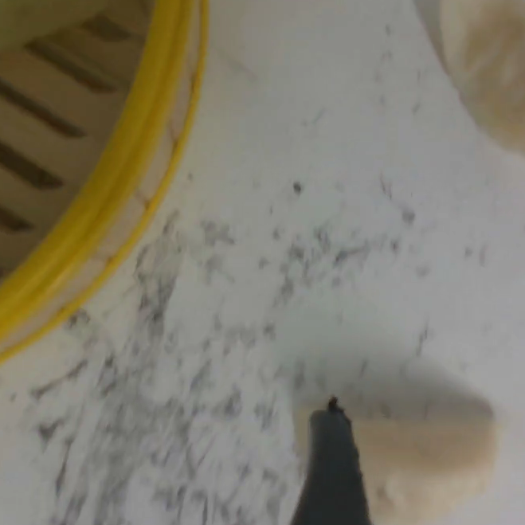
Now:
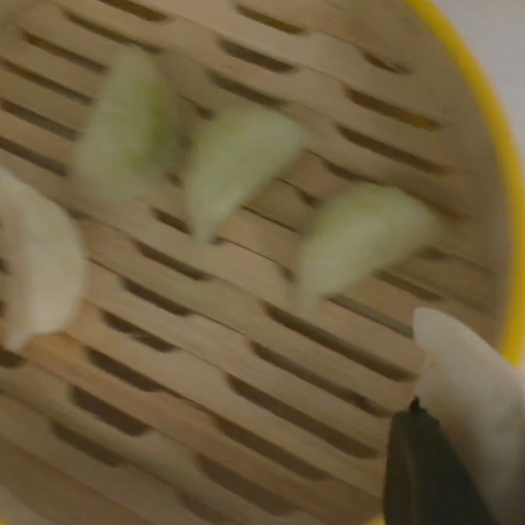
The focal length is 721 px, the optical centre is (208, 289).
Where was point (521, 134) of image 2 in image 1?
out of view
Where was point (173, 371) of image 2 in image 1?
out of view
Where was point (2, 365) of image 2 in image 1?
out of view
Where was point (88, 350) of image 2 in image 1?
out of view
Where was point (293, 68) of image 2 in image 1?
out of view
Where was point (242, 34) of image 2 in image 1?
out of view
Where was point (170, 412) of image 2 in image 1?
out of view
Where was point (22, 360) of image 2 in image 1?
out of view
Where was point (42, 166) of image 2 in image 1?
out of view
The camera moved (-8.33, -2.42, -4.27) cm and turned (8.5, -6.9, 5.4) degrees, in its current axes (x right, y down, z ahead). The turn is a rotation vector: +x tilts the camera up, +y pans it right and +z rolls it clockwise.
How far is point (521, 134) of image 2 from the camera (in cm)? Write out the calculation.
In image 1: out of view, so can't triangulate
Depth by eye ≈ 27.0 cm
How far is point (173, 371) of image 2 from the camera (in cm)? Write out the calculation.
In image 1: out of view, so can't triangulate
Depth by eye ≈ 25.1 cm
